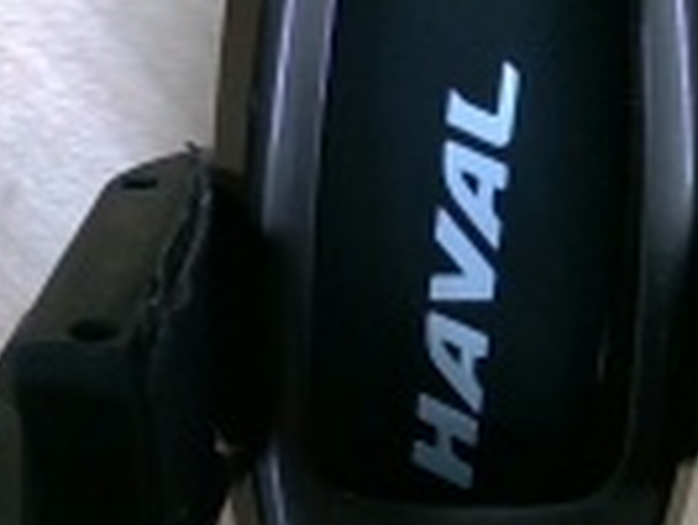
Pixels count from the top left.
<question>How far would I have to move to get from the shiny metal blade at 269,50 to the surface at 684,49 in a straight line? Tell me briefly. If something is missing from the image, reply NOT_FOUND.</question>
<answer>NOT_FOUND</answer>
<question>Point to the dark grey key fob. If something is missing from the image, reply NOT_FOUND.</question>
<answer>474,207</answer>
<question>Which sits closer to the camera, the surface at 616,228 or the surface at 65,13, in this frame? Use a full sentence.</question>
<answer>Of the surface at 616,228 and the surface at 65,13, the one in front from the camera's view is the surface at 616,228.</answer>
